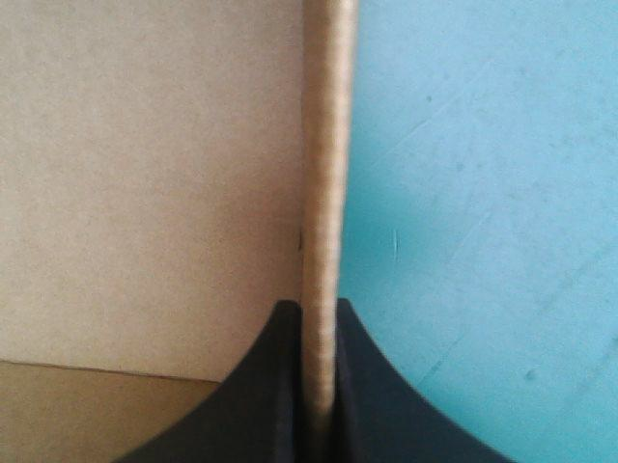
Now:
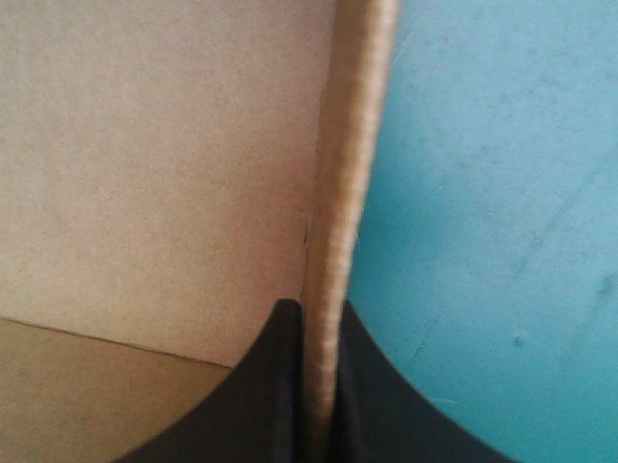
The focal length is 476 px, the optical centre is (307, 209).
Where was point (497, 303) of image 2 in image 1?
[518, 335]
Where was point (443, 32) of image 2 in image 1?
[522, 65]
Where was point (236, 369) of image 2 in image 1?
on the gripper
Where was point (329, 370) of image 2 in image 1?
moved
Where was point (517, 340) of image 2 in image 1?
[529, 373]
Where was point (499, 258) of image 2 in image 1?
[529, 292]
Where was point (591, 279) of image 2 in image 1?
[609, 326]
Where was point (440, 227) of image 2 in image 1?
[479, 252]
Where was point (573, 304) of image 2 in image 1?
[588, 347]
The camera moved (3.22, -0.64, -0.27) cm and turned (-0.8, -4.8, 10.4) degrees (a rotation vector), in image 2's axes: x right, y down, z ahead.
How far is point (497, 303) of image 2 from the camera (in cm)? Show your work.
In image 1: (518, 335)
Lens distortion: small
Corrected for the turn = (518, 335) rotated by (0.8, 4.8, -10.4) degrees = (587, 288)
Parallax in x = 587 − 497 = 90 px
Pixels from centre = 587 − 307 = 280 px
Depth = (focal length × move right − pixels from centre × move ahead) ÷ parallax = (476 × 3.22 − 280 × (-0.27)) ÷ 90 = (1532.72 − (-75.6)) ÷ 90 = 1608.32 ÷ 90 = 17.9 cm
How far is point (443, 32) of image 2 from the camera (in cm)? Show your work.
In image 1: (522, 65)
Lens distortion: small
Corrected for the turn = (522, 65) rotated by (0.8, 4.8, -10.4) degrees = (541, 10)
Parallax in x = 541 − 443 = 98 px
Pixels from centre = 541 − 307 = 234 px
Depth = (focal length × move right − pixels from centre × move ahead) ÷ parallax = (476 × 3.22 − 234 × (-0.27)) ÷ 98 = (1532.72 − (-63.18)) ÷ 98 = 1595.9 ÷ 98 = 16.3 cm
